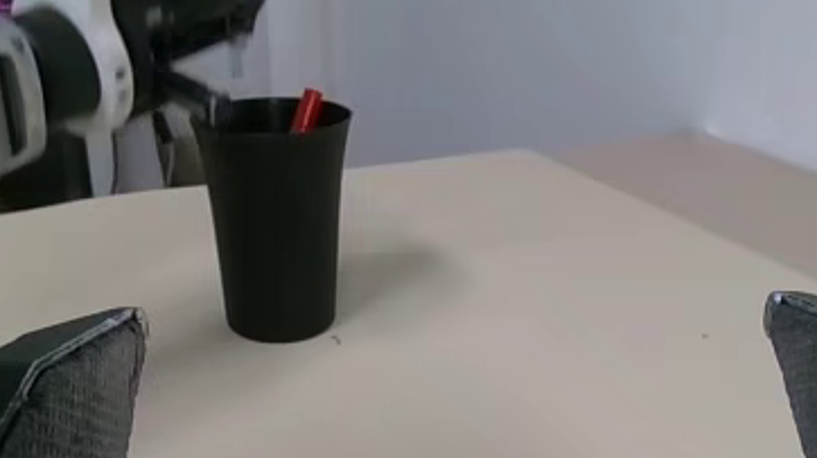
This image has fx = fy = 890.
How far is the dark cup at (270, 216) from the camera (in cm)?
44.5
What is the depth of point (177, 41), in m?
0.387
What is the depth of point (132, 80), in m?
0.361
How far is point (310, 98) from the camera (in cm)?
46.6
